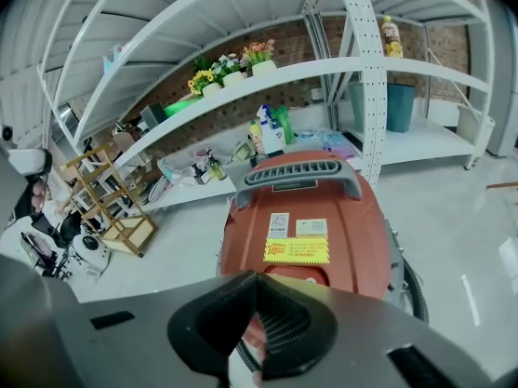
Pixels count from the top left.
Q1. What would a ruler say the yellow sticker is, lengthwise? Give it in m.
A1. 0.063 m.

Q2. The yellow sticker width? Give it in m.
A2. 0.026 m.

